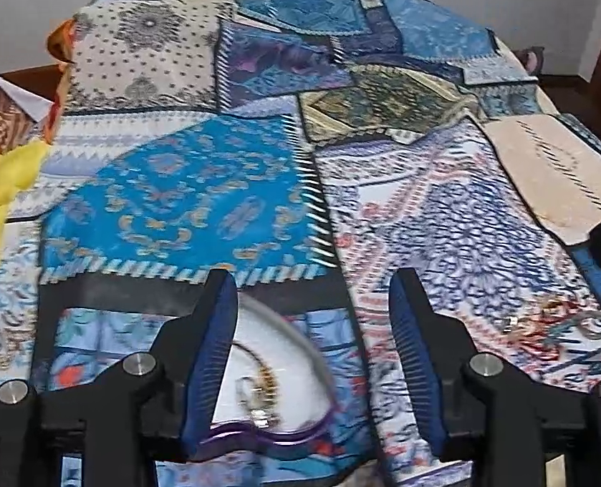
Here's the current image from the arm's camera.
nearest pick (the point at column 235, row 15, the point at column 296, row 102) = The point at column 296, row 102.
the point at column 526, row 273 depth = 10.2 in.
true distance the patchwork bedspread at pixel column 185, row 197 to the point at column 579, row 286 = 11.9 in.
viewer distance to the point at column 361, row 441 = 8.0 in.
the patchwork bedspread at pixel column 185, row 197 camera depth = 13.7 in.
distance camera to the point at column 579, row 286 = 9.9 in.
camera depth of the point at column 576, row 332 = 8.9 in.
